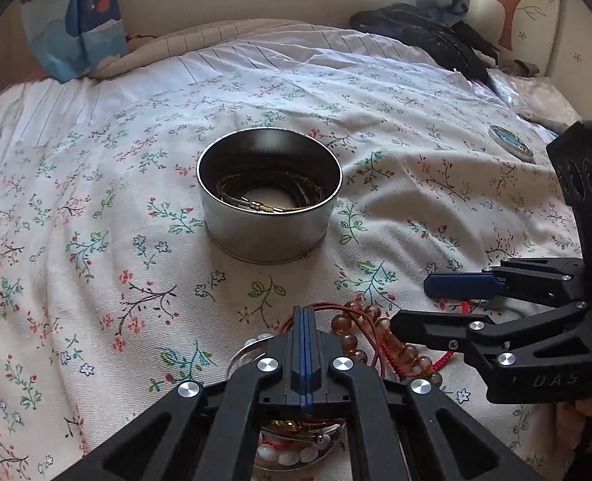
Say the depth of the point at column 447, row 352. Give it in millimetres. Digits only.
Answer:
123
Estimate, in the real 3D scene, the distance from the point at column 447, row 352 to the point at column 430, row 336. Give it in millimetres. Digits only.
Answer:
42
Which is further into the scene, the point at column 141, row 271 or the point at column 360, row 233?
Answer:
point at column 360, row 233
